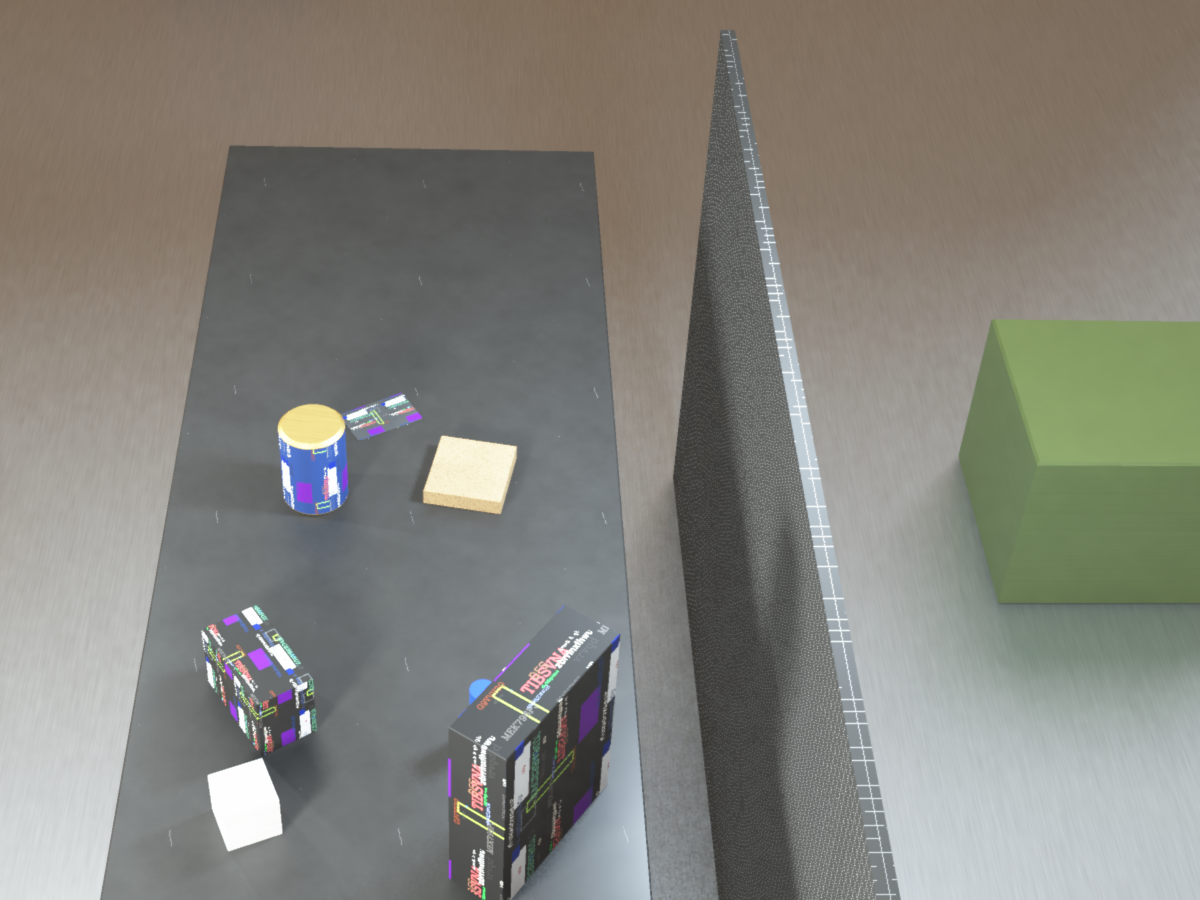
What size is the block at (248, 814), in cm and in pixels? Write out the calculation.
Physical span ≈ 7.4 cm
Opposite edges: (233, 767), (257, 840)
Apparent span = √((257 - 233)² + (840 - 767)²) = 77 px
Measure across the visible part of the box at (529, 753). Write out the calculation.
Physical span ≈ 24.8 cm
Opposite edges: (449, 850), (618, 647)
Apparent span = √((618 - 449)² + (850 - 647)²) = 264 px
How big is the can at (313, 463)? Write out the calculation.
Physical span ≈ 12.6 cm
Opposite edges: (309, 404), (317, 514)
Apparent span = √((317 - 309)² + (514 - 404)²) = 110 px
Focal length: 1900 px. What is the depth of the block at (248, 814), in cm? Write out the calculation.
Distance from the camera = focal length · physical span / apparent span = 1900 · 7.4 / 77 = 182.6 cm
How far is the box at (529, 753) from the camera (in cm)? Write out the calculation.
Distance from the camera = focal length · physical span / apparent span = 1900 · 24.8 / 264 = 178.5 cm
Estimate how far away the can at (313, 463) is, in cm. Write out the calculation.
Distance from the camera = focal length · physical span / apparent span = 1900 · 12.6 / 110 = 217.6 cm
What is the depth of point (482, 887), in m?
1.793
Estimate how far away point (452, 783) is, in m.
1.716
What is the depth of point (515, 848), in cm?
175.6
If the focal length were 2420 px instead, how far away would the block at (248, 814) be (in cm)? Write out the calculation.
Distance from the camera = focal length · physical span / apparent span = 2420 · 7.4 / 77 = 232.6 cm
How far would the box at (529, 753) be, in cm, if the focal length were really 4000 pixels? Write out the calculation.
Distance from the camera = focal length · physical span / apparent span = 4000 · 24.8 / 264 = 375.8 cm
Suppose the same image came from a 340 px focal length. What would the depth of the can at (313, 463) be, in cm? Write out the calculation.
Distance from the camera = focal length · physical span / apparent span = 340 · 12.6 / 110 = 38.9 cm
